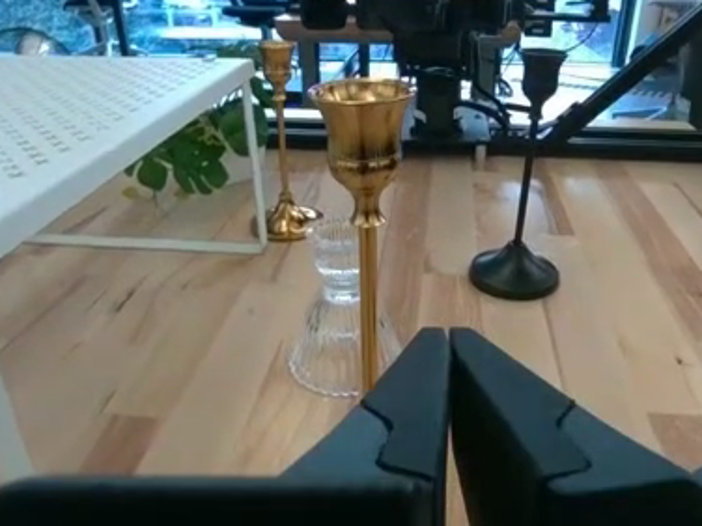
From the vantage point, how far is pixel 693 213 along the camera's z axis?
56.9 centimetres

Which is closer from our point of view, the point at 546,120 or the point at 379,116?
the point at 379,116

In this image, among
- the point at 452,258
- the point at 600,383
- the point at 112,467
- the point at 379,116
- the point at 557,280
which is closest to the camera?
the point at 379,116

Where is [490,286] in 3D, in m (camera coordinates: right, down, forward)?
(0.105, 0.017, 0.448)

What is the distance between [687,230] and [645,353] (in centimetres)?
21.6

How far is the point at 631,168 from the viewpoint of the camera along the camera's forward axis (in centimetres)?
68.4

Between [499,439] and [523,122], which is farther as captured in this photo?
[523,122]

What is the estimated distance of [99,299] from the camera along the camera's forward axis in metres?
0.458

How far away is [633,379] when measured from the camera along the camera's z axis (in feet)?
1.175

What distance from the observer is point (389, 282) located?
46.9cm

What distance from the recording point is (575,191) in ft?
2.045

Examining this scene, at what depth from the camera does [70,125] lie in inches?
11.77

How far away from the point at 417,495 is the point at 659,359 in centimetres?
39.4

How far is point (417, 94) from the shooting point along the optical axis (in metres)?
0.723

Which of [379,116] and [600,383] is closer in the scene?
[379,116]

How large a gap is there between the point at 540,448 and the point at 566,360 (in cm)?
33.9

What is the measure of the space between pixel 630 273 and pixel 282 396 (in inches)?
11.56

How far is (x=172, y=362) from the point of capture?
0.390 m

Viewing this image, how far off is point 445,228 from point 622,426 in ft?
0.870

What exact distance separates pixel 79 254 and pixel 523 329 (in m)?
0.368

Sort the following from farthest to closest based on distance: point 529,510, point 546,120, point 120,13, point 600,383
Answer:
point 120,13 > point 546,120 > point 600,383 > point 529,510

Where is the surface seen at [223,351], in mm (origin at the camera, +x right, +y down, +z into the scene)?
(-82, 57, 398)

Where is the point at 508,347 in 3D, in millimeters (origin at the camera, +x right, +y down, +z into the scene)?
(104, 56, 391)
